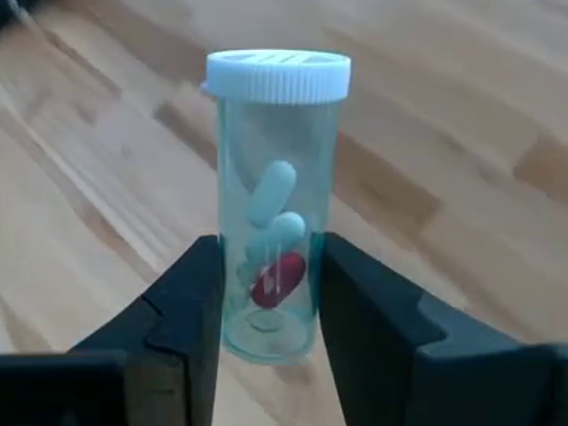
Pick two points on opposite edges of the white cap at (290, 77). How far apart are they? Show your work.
Actual size ≈ 2.7 cm
Edge pixels: (207, 77), (350, 77)
Size in pixels = 350 - 207 = 143 px
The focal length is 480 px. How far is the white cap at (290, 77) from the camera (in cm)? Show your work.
Distance = focal length * actual size / size in pixels = 480 * 2.7 / 143 = 9.1 cm
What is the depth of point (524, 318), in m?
0.29
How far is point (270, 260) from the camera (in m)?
0.10
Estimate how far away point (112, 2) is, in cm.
48.5
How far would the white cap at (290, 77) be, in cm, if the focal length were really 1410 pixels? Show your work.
Distance = focal length * actual size / size in pixels = 1410 * 2.7 / 143 = 26.6 cm
